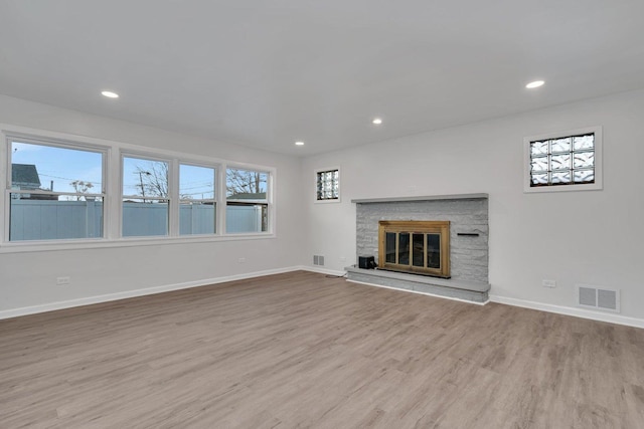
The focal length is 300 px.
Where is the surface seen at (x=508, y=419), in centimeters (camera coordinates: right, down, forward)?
(118, 129, 191)

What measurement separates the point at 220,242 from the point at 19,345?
125 inches

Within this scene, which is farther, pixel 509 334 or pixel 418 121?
pixel 418 121

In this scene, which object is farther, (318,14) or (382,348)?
(382,348)

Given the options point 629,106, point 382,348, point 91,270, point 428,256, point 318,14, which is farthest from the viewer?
point 428,256

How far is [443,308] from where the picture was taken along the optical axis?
4176mm

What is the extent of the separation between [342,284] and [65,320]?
404cm

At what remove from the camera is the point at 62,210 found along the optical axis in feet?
14.1

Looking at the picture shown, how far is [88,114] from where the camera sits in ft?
14.4

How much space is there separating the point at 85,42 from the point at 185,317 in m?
3.05

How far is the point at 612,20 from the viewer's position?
2.30m

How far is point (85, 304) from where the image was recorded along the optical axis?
169 inches

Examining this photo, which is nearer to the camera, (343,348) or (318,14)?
(318,14)

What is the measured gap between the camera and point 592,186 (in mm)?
3826

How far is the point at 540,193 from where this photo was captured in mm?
4203

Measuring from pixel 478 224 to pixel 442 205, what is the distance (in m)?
0.64

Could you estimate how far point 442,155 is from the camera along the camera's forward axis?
5.17 metres

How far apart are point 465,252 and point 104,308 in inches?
212

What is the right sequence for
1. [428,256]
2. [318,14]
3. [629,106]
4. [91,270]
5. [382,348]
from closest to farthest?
[318,14] → [382,348] → [629,106] → [91,270] → [428,256]

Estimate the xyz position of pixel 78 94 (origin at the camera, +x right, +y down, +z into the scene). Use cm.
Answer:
(-298, -147, 371)

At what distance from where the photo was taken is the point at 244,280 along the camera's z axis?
19.9ft

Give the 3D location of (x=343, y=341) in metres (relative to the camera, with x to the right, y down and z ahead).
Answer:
(0.22, 1.30, 3.10)

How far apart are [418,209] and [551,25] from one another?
336 cm
